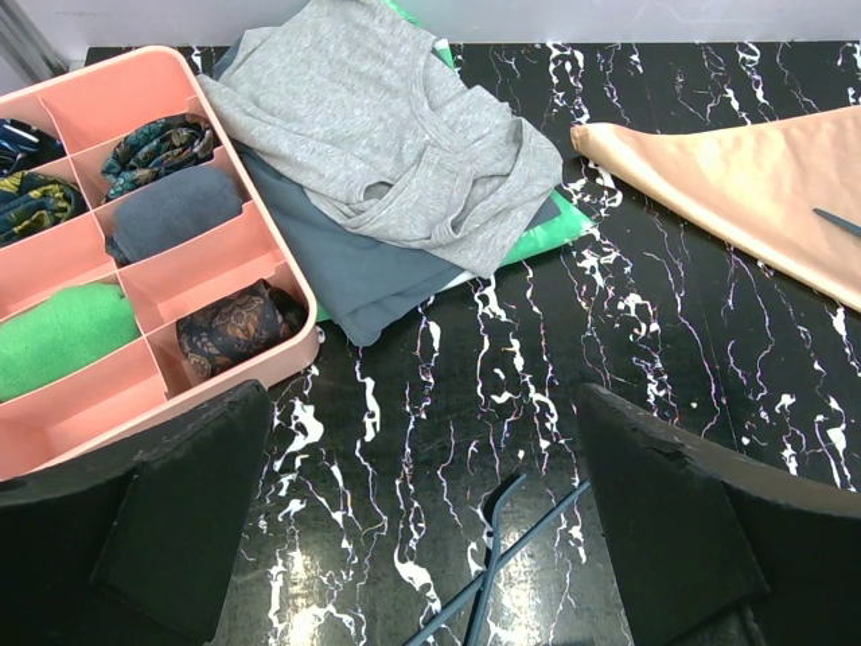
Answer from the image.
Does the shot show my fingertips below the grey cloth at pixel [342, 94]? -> yes
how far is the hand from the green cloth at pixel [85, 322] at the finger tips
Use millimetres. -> 315
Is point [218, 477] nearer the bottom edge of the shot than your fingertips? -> yes
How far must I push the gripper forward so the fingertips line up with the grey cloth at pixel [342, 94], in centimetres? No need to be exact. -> 38
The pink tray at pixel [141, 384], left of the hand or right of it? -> left
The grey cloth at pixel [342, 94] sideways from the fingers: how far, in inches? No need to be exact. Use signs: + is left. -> 3
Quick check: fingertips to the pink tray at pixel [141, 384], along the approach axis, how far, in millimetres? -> 153
